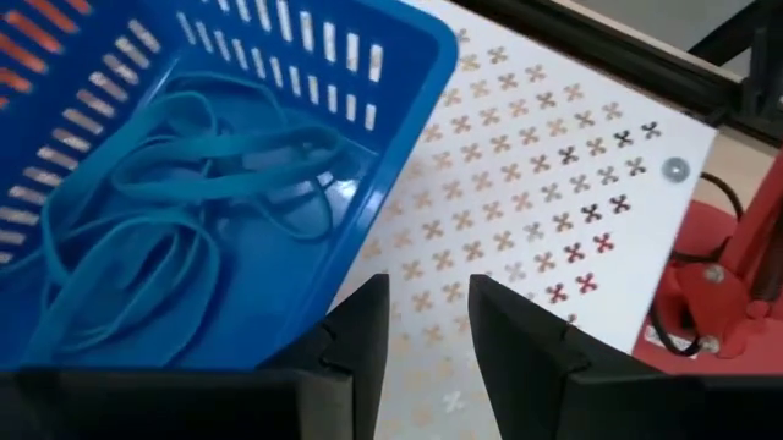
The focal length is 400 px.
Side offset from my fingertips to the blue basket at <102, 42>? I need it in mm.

Laterally, the blue basket lies away from the gripper tips by 111 mm left.

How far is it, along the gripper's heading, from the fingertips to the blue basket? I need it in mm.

Ignoring sideways offset, the blue basket is ahead of the fingertips along the approach axis by 53 mm.

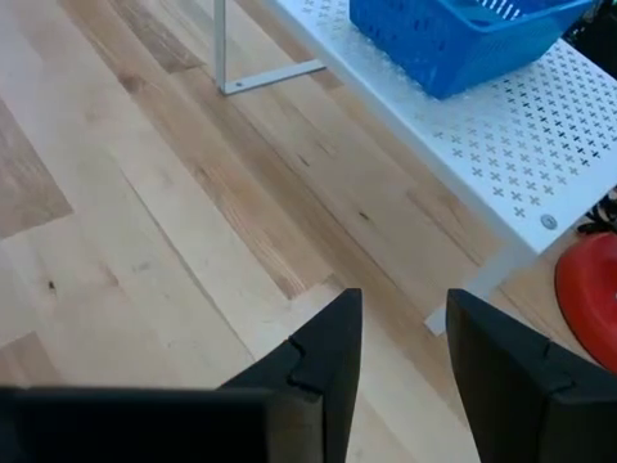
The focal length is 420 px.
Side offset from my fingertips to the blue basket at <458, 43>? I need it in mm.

Laterally, the blue basket lies away from the gripper tips by 39 mm right.

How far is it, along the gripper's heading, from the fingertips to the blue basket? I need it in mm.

Ignoring sideways offset, the blue basket is ahead of the fingertips along the approach axis by 150 mm.

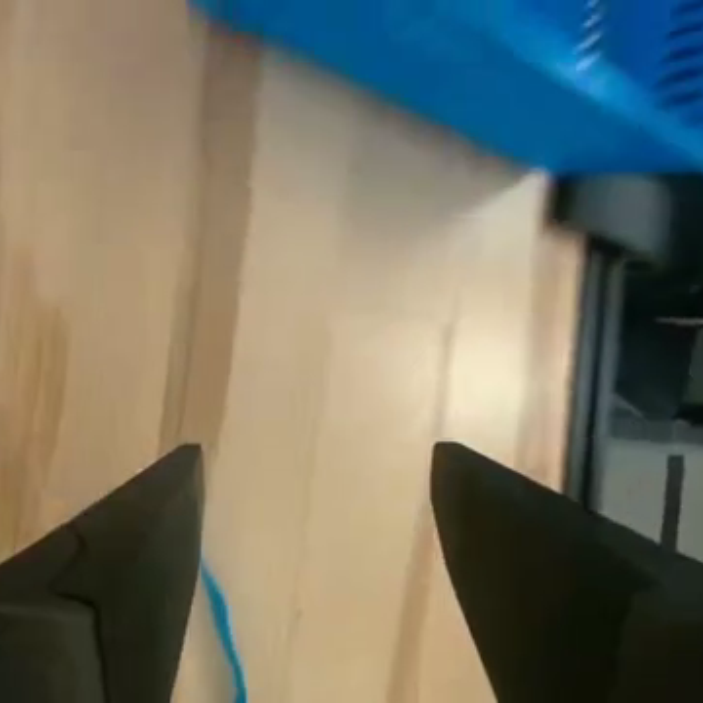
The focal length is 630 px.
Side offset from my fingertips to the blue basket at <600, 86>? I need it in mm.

Laterally, the blue basket lies away from the gripper tips by 61 mm right.

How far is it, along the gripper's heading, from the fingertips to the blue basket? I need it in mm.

Ignoring sideways offset, the blue basket is ahead of the fingertips along the approach axis by 50 mm.

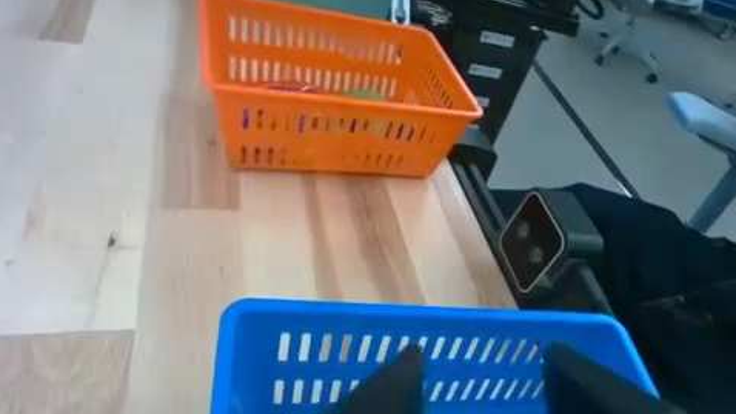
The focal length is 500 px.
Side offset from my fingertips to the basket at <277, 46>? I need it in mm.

Laterally, the basket at <277, 46> lies away from the gripper tips by 121 mm left.

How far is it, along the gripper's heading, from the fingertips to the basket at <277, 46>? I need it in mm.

Ignoring sideways offset, the basket at <277, 46> is ahead of the fingertips along the approach axis by 264 mm.

